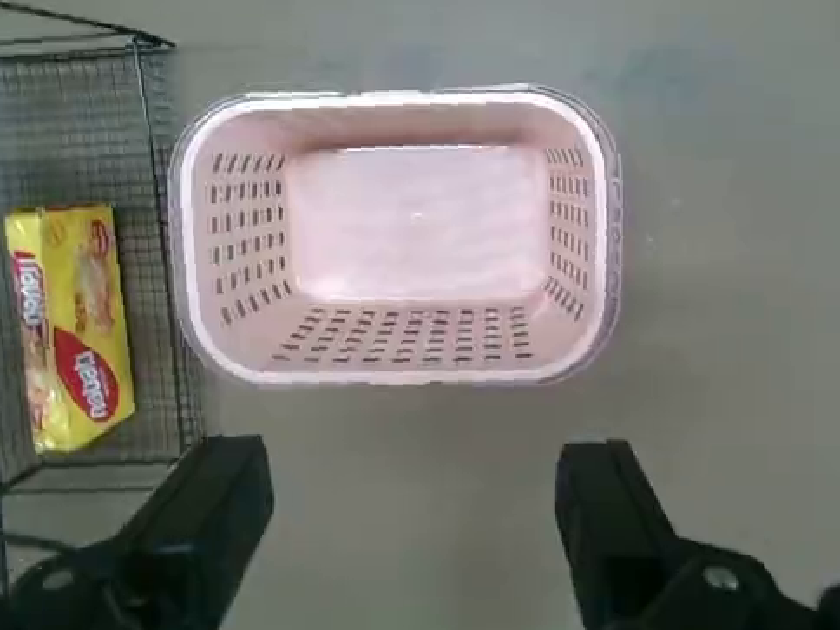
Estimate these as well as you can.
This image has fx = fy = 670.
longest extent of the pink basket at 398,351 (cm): 30.1
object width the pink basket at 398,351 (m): 0.199
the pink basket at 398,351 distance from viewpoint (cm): 50.8
